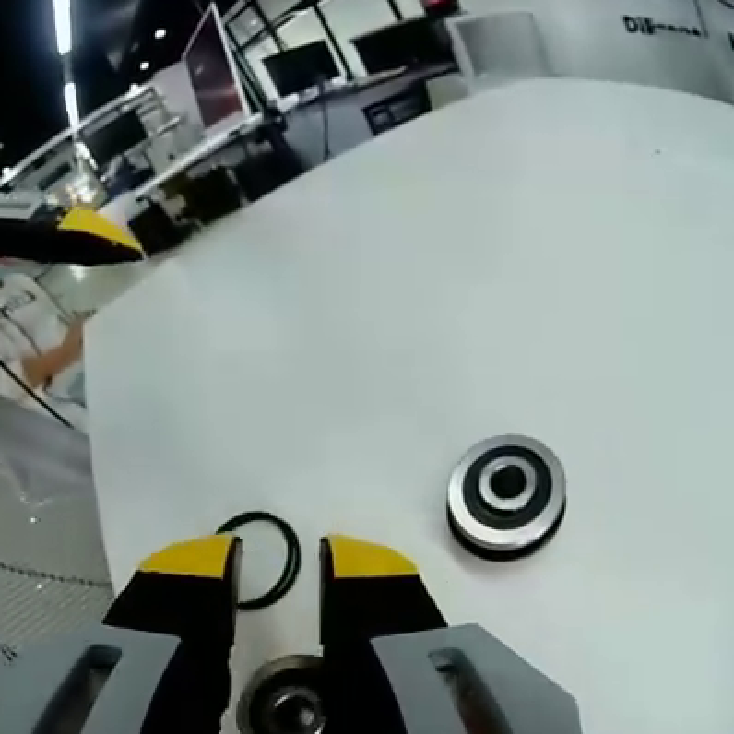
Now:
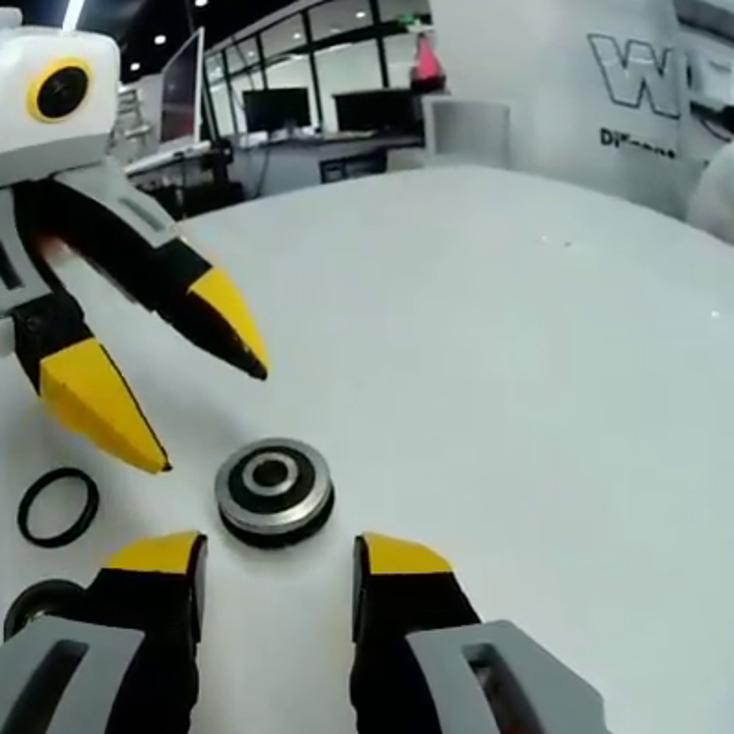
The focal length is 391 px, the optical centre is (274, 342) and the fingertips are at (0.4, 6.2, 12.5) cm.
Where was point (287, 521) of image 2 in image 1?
[528, 534]
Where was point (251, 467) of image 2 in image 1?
[487, 476]
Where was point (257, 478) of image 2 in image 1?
[495, 489]
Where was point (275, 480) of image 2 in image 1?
[516, 489]
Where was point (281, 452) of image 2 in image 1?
[514, 455]
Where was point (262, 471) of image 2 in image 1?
[500, 480]
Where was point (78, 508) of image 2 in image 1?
[281, 556]
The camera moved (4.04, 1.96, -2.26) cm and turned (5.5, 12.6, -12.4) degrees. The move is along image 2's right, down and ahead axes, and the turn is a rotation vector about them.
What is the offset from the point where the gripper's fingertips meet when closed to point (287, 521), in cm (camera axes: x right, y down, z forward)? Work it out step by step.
Same point in image 1: (528, 534)
Lens distortion: too large to triangulate
Depth ~ 11.8 cm
Right of the camera ~ 0.4 cm
Down from the camera ~ 5.8 cm
Offset = (right, down, depth) - fingertips = (0.4, 5.8, 11.8) - (0.4, 6.2, 12.5) = (0.0, -0.4, -0.7) cm
Would the fingertips close on that exact spot? yes
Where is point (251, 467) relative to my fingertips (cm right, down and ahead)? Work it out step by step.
Same point in image 1: (487, 476)
Lens distortion: too large to triangulate
Depth ~ 13.6 cm
Right of the camera ~ -0.8 cm
Down from the camera ~ 4.5 cm
Offset = (right, down, depth) - fingertips = (-0.8, 4.5, 13.6) - (0.4, 6.2, 12.5) = (-1.2, -1.7, 1.1) cm
Would the fingertips close on that exact spot? maybe
